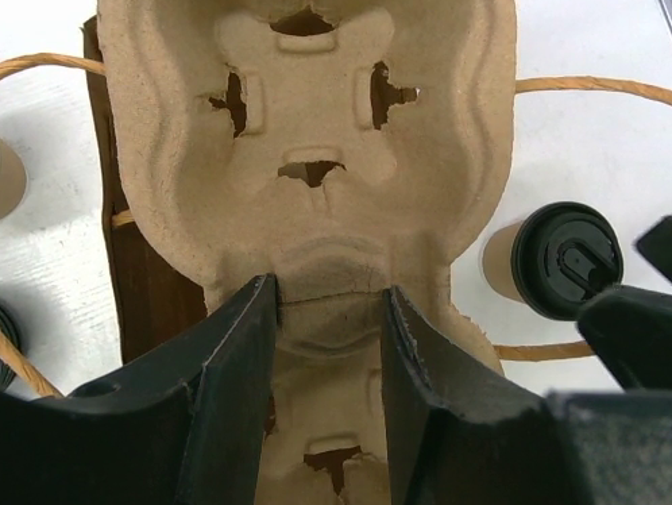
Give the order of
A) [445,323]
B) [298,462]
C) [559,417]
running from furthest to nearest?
[298,462]
[445,323]
[559,417]

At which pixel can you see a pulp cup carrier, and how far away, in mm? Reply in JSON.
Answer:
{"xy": [308, 104], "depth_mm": 163}

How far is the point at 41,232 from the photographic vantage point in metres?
0.410

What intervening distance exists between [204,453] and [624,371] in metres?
0.088

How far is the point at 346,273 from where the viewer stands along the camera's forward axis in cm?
14.8

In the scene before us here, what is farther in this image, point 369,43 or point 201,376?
point 369,43

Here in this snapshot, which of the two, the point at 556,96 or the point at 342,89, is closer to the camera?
the point at 342,89

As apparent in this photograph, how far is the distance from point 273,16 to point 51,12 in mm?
354

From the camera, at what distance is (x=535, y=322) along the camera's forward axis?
0.489m

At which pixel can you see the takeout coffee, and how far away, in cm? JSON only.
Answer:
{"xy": [557, 259], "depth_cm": 38.5}

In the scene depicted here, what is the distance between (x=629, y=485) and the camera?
0.030 m

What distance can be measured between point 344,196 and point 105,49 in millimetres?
77

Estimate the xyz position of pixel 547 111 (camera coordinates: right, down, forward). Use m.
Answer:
(0.203, -0.136, 0.500)

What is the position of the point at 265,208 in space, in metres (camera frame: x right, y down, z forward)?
(-0.022, -0.014, 0.165)

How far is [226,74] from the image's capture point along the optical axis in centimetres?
15.7

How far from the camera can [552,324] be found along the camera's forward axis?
49.2cm

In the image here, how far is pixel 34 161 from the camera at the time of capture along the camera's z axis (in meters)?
0.410

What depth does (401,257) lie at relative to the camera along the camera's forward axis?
151 mm

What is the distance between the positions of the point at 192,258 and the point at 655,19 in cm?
58.5
